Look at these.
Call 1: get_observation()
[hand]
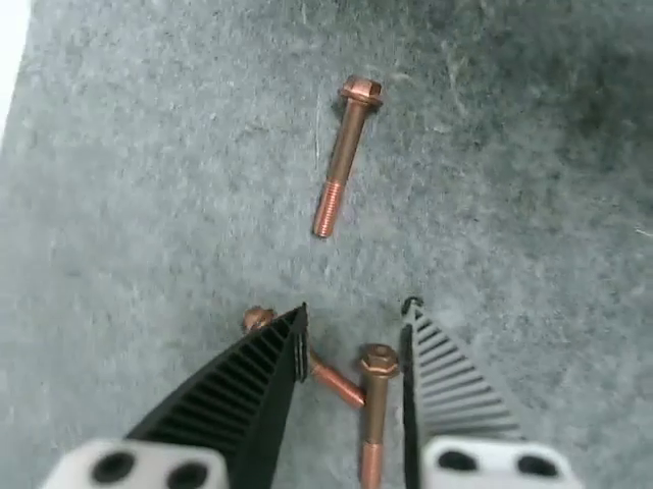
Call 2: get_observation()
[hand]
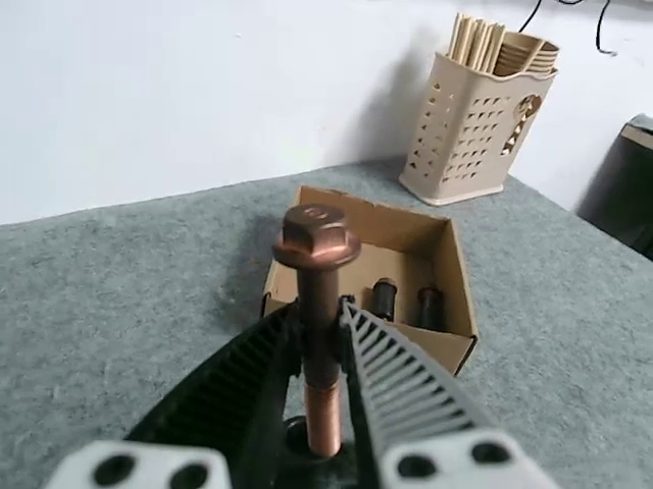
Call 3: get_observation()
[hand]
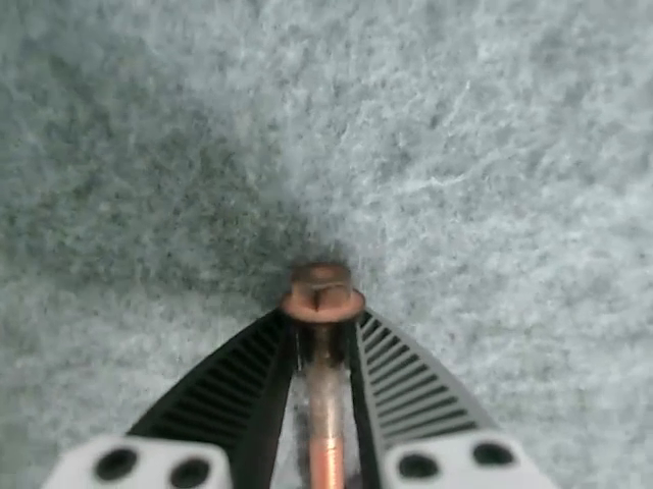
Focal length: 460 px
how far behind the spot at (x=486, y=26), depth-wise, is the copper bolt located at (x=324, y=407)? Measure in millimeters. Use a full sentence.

The offset in depth of the copper bolt located at (x=324, y=407) relative to the spot at (x=486, y=26) is 23 mm.

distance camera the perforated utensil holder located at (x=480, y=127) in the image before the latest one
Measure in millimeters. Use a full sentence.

Measured from the camera, the perforated utensil holder located at (x=480, y=127) in the image before the latest one is 488 mm away.

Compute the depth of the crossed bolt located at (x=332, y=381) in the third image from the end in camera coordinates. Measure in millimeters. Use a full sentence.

The range from the camera to the crossed bolt located at (x=332, y=381) in the third image from the end is 230 mm.

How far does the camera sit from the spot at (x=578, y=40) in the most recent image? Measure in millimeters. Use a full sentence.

The estimated depth of the spot at (x=578, y=40) in the most recent image from the camera is 92 mm.

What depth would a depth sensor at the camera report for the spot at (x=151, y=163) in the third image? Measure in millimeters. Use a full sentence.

The distance from the camera to the spot at (x=151, y=163) in the third image is 105 mm.

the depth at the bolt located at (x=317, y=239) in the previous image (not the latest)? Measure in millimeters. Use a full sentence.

The bolt located at (x=317, y=239) in the previous image (not the latest) is at a depth of 111 mm.

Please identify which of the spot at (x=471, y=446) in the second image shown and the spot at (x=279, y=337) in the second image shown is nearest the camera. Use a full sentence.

The spot at (x=471, y=446) in the second image shown and the spot at (x=279, y=337) in the second image shown differ in depth, and the closer of them is the spot at (x=471, y=446) in the second image shown.

